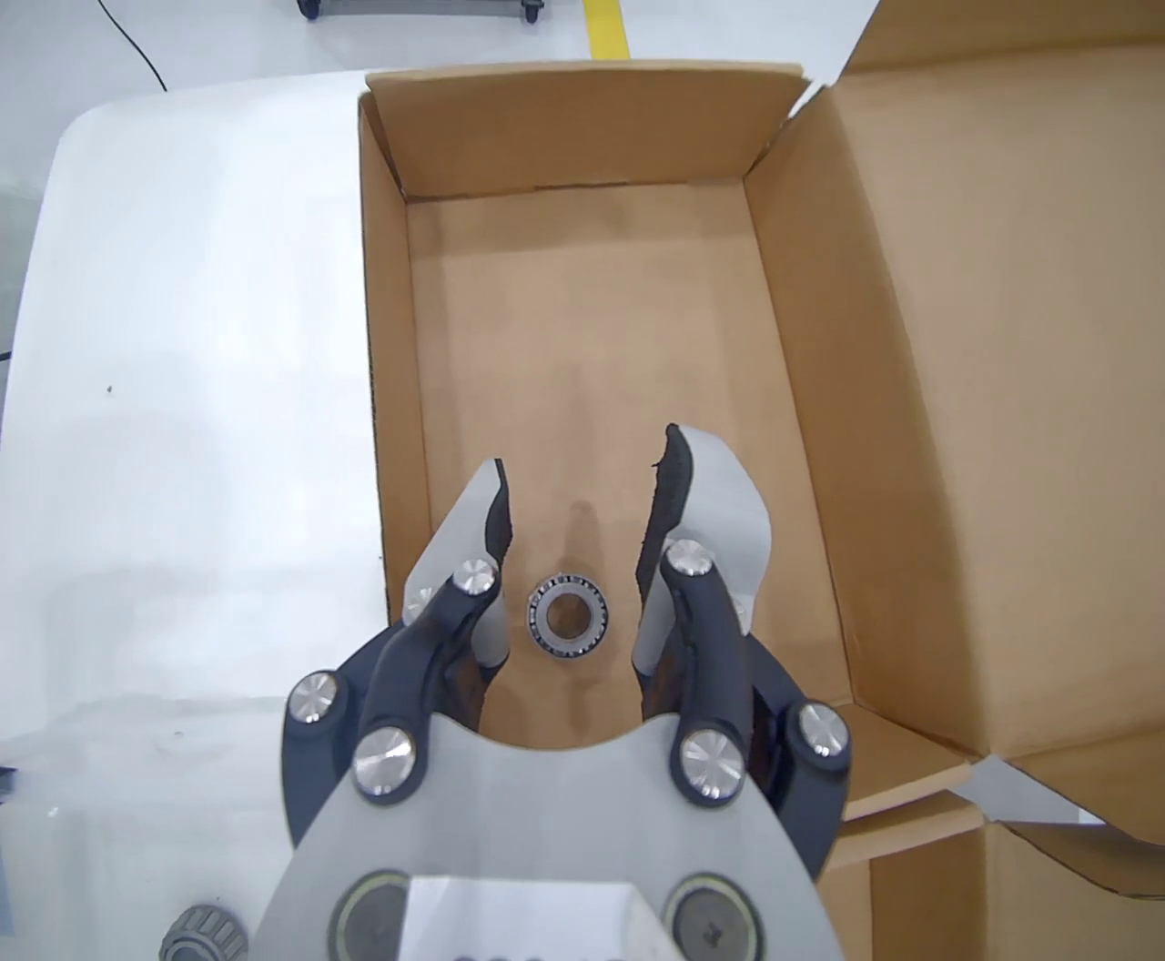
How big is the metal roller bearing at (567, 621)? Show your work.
Real span ≈ 3.5 cm
Edges: (564, 657), (571, 574)
Span in pixels = √((571 − 564)² + (657 − 574)²) = 83 px
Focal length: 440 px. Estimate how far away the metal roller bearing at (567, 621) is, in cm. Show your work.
Depth = focal length × real span ÷ span in pixels = 440 × 3.5 ÷ 83 = 18.6 cm
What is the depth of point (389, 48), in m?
0.941
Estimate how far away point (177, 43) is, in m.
0.893
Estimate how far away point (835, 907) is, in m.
0.190
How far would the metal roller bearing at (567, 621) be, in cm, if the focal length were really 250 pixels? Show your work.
Depth = focal length × real span ÷ span in pixels = 250 × 3.5 ÷ 83 = 10.5 cm
